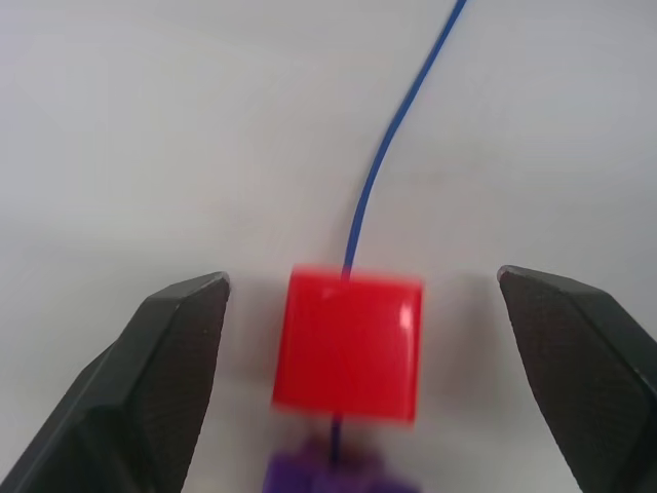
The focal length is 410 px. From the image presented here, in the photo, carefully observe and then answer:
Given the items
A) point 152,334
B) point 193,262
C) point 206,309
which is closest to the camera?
point 152,334

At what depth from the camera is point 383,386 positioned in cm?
8.5

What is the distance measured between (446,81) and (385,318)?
0.09 meters

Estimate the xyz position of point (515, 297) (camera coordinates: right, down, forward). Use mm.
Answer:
(45, 13, 96)

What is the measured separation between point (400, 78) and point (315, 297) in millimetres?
86

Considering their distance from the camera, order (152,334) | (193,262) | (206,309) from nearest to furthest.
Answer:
1. (152,334)
2. (206,309)
3. (193,262)

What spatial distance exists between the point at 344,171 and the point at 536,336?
7.0cm

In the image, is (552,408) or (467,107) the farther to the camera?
(467,107)

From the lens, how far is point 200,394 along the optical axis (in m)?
0.08

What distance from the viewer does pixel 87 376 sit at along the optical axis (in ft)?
0.20

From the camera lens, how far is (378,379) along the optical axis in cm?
8.5

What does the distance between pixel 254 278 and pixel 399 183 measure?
52 mm

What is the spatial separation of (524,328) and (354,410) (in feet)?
0.14

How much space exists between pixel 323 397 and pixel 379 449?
26mm

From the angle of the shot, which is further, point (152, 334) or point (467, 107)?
point (467, 107)

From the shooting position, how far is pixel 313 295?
0.08 metres

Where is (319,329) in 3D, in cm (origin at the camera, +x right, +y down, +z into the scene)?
(-0.2, 1.7, 8.4)

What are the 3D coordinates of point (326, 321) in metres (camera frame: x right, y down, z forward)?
(0.000, 0.016, 0.084)

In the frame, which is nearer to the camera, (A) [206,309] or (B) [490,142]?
(A) [206,309]

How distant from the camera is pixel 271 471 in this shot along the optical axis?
0.09 metres

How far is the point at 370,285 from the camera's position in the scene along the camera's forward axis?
87mm

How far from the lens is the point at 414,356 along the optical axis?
8.8 cm

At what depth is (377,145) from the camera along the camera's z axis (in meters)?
0.13
